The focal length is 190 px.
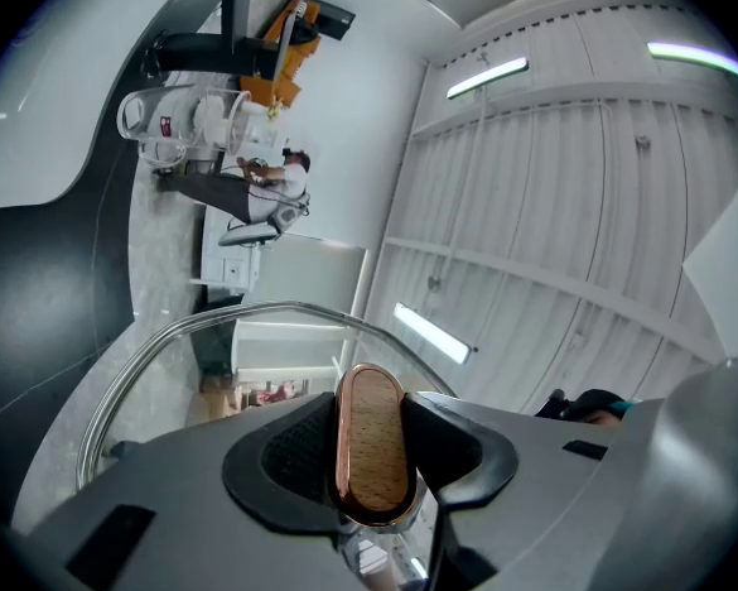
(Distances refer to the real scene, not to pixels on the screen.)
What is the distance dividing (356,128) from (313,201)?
4.450 feet

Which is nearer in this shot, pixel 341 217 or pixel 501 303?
pixel 501 303

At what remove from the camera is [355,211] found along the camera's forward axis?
295.2 centimetres

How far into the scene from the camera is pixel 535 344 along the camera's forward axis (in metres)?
1.311

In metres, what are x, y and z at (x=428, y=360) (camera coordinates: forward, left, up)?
(2.371, -0.776, -0.848)

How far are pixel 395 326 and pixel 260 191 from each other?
2544mm

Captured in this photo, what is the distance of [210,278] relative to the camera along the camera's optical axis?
6.163 ft

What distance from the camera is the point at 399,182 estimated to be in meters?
2.899

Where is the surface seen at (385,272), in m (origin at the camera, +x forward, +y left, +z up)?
(3.314, -0.286, 0.408)

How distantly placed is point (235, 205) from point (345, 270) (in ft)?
7.359

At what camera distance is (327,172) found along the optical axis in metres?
2.529

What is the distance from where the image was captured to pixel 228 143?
1.097 metres

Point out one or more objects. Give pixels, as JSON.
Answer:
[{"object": "wooden knob", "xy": [372, 442]}]

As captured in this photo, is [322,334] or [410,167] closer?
[410,167]

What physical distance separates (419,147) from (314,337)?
3.886m

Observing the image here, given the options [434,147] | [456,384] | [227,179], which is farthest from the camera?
[434,147]

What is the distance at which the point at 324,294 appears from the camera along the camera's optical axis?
3.284 metres

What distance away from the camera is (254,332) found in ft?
9.431
